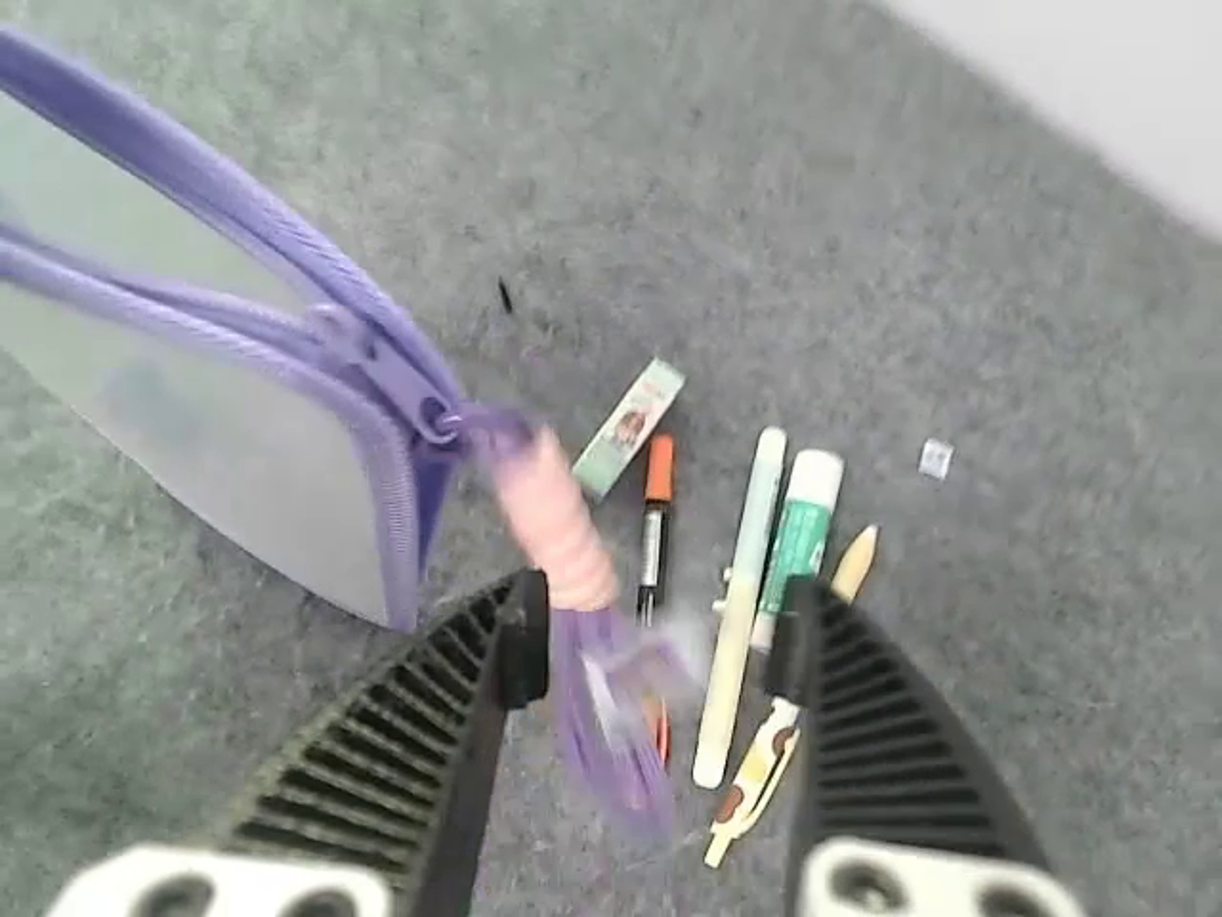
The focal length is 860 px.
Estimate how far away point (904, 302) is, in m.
0.389
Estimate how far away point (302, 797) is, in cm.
8.5
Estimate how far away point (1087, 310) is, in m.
0.397
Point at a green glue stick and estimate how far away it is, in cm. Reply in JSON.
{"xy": [816, 472], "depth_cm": 35.0}
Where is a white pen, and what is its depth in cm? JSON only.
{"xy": [745, 574], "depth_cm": 34.2}
